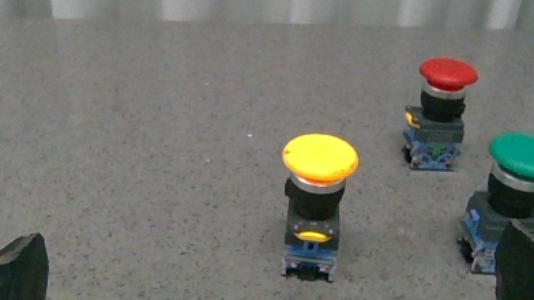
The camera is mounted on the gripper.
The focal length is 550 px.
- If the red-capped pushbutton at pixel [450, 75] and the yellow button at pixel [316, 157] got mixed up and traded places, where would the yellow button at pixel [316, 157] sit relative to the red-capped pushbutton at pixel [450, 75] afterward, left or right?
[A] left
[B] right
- B
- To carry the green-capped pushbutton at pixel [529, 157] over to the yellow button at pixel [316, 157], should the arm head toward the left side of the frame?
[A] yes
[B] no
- A
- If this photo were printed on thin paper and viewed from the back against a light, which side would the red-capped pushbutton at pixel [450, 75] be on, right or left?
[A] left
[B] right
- A
